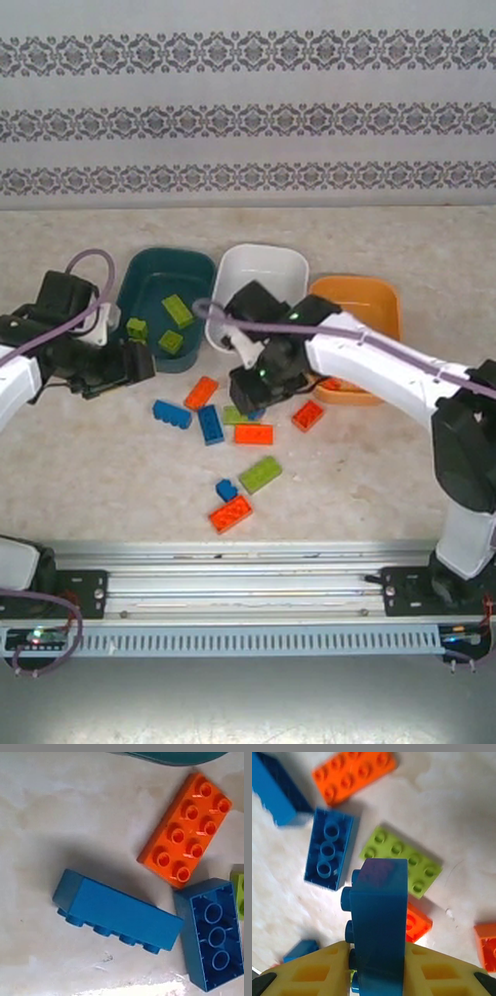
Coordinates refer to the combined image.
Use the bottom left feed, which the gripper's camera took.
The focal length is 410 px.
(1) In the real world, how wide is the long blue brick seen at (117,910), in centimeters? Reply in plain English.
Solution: Width-wise, the long blue brick seen at (117,910) comes in at 2.4 cm.
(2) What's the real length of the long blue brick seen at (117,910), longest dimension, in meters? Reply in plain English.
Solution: Measured along its longest side, the long blue brick seen at (117,910) is about 0.070 m.
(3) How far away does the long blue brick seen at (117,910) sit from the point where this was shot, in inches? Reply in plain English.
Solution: The long blue brick seen at (117,910) appears at a camera distance of 8.0 in.
